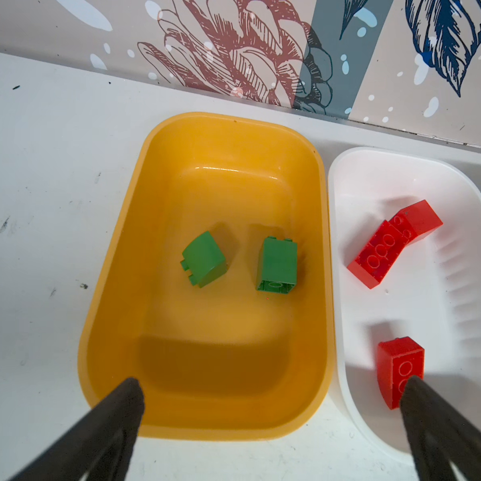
> To move the white tub at (470, 270) off the picture by the shortest route, should it be slid left or right?
Right.
> Would a gripper entering from the right border of the photo reach the yellow tub at (116, 291) sooner than one entering from the left border?
No.
